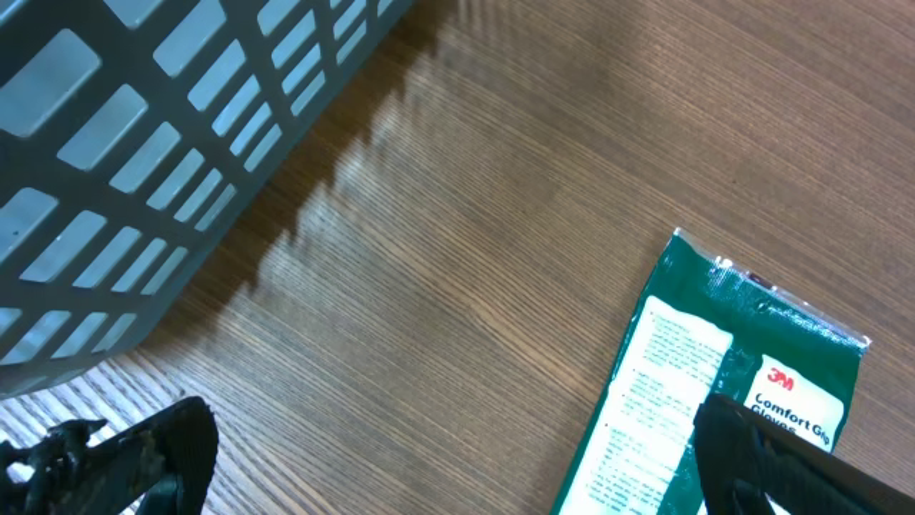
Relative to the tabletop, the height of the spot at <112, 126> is 134 mm.
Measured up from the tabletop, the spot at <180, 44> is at 136 mm.
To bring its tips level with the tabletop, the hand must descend 170 mm.
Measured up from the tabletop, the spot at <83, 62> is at 156 mm.
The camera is 270 mm above the tabletop.
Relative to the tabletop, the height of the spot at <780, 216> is 0 mm.
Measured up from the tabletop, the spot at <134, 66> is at 143 mm.
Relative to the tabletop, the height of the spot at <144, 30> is 150 mm.
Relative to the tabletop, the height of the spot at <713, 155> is 0 mm.
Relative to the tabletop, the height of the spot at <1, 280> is 124 mm.
